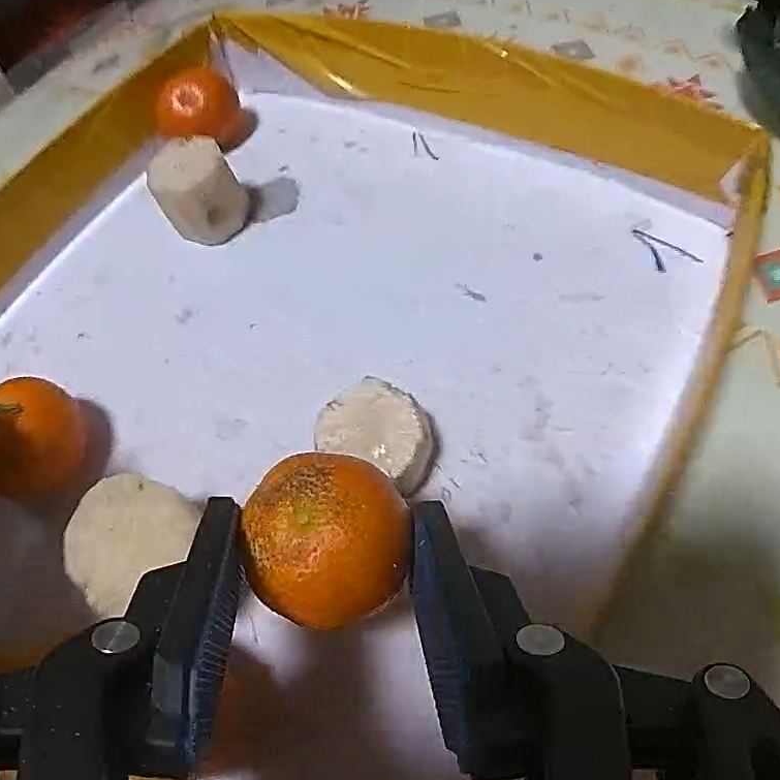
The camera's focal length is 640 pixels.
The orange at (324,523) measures 3.0cm across.
